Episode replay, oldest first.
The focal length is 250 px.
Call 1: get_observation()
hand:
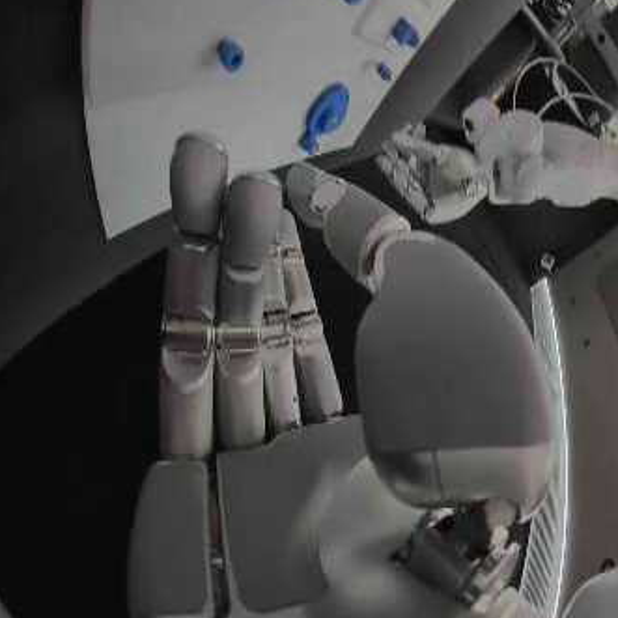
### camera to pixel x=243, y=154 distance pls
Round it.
approx. 0.23m

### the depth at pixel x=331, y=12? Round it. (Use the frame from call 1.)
approx. 0.14m

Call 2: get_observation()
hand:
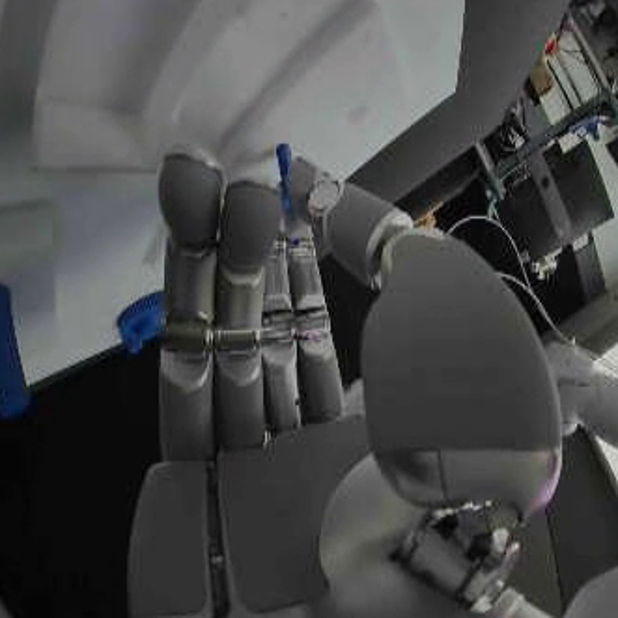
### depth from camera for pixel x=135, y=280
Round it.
approx. 0.17m

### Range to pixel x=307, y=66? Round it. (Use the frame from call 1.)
approx. 0.18m

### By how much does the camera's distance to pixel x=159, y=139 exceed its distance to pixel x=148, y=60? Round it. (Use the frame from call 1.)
approx. 0.05m

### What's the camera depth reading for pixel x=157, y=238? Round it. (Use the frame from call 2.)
approx. 0.14m

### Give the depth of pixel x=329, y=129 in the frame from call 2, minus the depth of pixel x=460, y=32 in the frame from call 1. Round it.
-0.15m

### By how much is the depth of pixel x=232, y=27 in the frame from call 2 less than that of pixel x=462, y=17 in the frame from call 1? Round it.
0.19m

